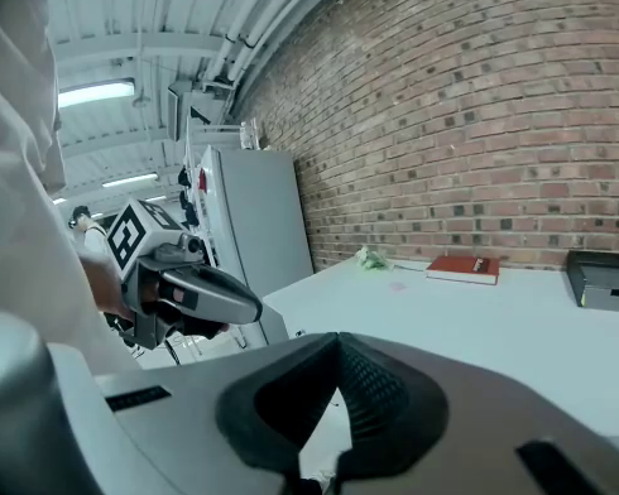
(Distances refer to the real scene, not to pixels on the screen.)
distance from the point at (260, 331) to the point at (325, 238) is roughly seventy-six centimetres
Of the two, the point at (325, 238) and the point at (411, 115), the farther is the point at (325, 238).
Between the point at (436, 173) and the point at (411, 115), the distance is twenty-eight centimetres.
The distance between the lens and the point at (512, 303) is thirty-two centimetres.
